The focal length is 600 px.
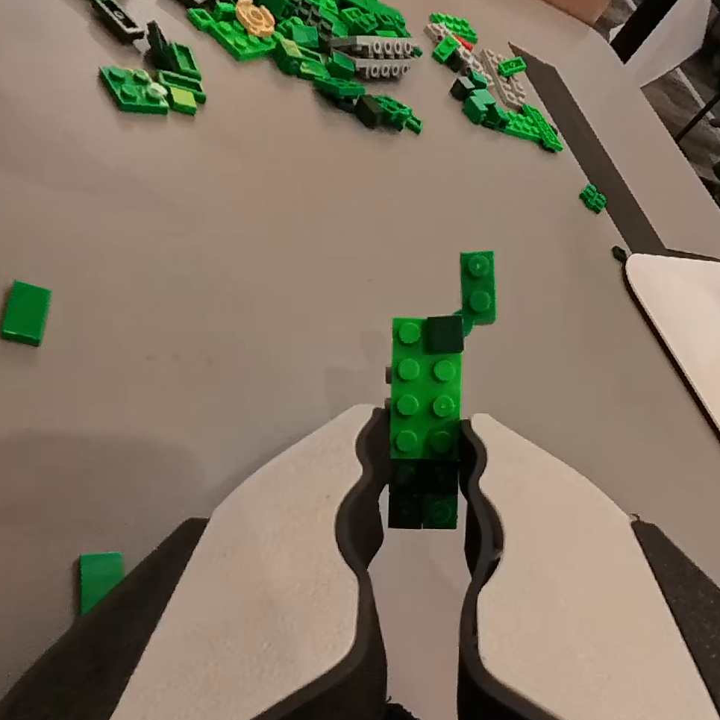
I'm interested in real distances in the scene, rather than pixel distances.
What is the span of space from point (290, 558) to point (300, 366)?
0.109 metres

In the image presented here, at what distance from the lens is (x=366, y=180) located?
0.874ft

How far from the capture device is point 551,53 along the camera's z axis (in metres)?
0.484

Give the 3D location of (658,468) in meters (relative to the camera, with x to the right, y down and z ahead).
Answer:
(0.132, 0.049, 0.248)

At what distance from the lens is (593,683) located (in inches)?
2.41

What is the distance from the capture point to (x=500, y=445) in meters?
0.109

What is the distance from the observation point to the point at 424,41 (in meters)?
0.376

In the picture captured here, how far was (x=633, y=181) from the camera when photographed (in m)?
0.427

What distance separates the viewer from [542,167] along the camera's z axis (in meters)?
0.363

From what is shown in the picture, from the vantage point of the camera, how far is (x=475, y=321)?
0.140 m

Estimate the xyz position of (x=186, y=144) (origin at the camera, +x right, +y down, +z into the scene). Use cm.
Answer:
(-5.6, -6.8, 22.6)

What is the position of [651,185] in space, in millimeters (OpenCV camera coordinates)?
(214, -121, 443)

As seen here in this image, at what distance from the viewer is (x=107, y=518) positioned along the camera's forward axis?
13.7 cm
